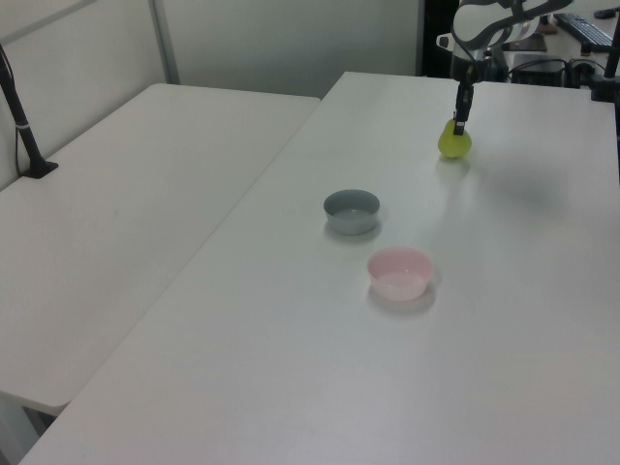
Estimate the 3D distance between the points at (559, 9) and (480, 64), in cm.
29.1
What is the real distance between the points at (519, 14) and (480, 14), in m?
0.079
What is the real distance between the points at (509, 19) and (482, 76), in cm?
24.6
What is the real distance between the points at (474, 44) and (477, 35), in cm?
2.1
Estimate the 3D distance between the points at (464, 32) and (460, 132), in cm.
29.0
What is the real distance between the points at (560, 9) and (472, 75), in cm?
30.5
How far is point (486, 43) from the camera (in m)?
1.128
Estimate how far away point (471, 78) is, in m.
1.294
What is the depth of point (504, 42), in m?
1.158
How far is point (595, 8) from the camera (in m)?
0.981
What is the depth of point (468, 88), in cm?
130.7
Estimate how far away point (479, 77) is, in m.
1.295
